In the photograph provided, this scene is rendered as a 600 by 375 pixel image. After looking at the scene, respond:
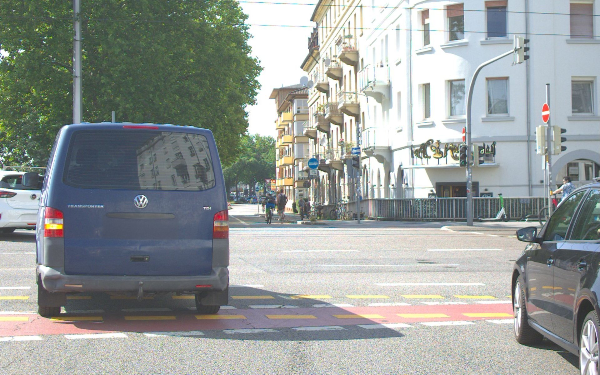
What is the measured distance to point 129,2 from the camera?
44622mm

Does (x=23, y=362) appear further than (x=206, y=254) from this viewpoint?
No

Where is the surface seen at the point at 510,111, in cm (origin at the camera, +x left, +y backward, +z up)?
(-954, -4809, 321)

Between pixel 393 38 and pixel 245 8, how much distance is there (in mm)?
8317

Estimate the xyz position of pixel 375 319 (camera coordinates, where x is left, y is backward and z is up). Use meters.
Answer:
(-0.79, -11.03, -1.39)

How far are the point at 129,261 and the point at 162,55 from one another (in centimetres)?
3626

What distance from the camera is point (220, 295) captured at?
392 inches

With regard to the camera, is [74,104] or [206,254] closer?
[206,254]

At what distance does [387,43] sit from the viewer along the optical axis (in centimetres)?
6123

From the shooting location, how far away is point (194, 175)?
10.0 m

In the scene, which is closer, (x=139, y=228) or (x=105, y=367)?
(x=105, y=367)

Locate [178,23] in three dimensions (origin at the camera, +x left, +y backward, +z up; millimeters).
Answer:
(5275, -47329, 7016)

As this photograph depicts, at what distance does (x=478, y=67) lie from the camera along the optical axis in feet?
158

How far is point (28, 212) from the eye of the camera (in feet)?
71.9

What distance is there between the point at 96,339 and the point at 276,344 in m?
1.58

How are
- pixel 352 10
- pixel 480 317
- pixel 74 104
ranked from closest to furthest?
pixel 480 317 < pixel 74 104 < pixel 352 10

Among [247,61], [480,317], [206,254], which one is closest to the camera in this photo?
[206,254]

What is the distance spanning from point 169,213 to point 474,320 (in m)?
3.41

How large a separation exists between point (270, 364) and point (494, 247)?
14.3m

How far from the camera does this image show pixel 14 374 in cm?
763

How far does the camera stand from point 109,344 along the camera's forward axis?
29.9 feet

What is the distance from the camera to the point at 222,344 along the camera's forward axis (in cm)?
915

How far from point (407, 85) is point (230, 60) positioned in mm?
11645
